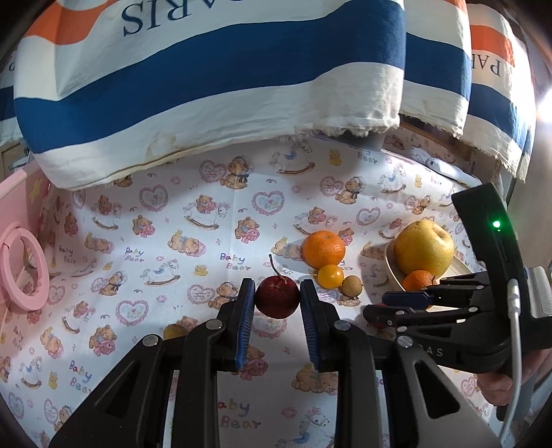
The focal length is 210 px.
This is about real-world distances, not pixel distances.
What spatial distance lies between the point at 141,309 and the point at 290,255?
188mm

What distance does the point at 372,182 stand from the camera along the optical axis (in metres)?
0.23

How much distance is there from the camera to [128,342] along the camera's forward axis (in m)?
0.13

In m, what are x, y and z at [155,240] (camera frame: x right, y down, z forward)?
(-0.150, 0.012, 0.237)

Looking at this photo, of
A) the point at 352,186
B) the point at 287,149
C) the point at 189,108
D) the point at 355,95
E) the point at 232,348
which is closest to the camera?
the point at 232,348

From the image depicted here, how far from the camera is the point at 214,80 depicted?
0.13m

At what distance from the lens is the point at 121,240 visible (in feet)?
0.73

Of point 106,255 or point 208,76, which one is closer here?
point 208,76

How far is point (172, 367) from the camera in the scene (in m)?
0.06

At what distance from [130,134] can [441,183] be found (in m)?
0.39

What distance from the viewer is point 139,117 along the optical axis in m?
0.13

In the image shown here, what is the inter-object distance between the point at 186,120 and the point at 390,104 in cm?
15.1

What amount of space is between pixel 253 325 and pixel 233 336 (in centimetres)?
11.1

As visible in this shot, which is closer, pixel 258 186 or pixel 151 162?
pixel 151 162

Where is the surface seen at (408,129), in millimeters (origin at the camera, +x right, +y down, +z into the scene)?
(277, -208, 337)

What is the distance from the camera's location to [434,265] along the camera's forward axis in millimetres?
206

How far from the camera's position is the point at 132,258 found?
0.22 meters

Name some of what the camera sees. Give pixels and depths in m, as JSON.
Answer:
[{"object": "bear-print cloth", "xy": [165, 241], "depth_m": 0.241}, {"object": "dark red stemmed fruit", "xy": [276, 297], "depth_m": 0.114}]
